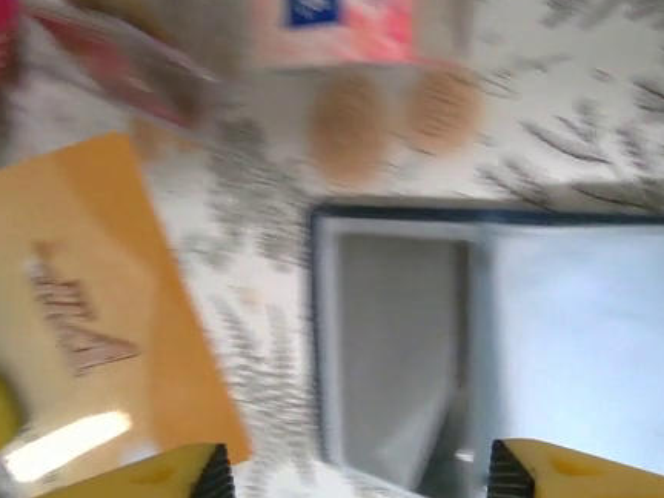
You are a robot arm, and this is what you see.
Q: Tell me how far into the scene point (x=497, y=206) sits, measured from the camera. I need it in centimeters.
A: 18.0 cm
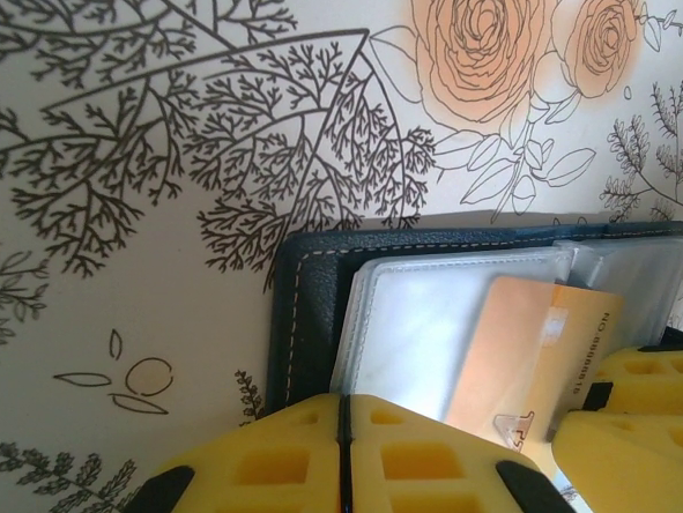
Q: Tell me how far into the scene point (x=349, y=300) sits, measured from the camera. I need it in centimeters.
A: 8.5 cm
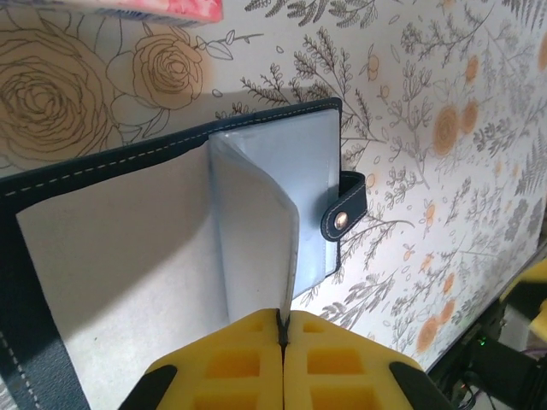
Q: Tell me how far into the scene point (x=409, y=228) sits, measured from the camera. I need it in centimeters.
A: 26.0 cm
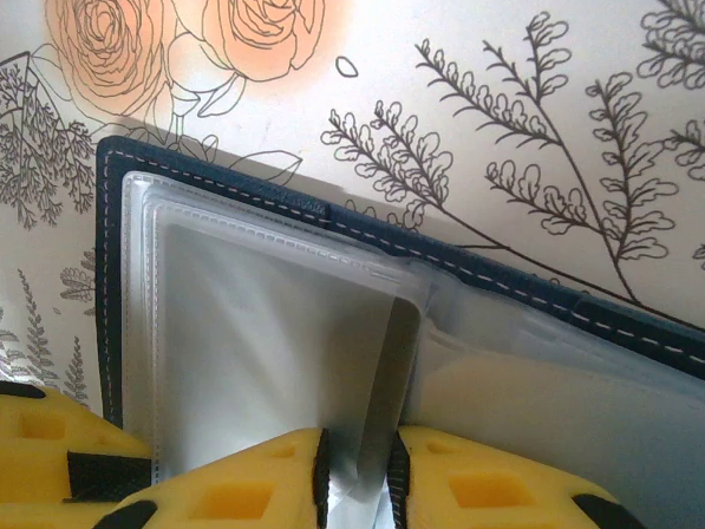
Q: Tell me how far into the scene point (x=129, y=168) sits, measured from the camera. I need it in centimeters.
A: 10.2 cm
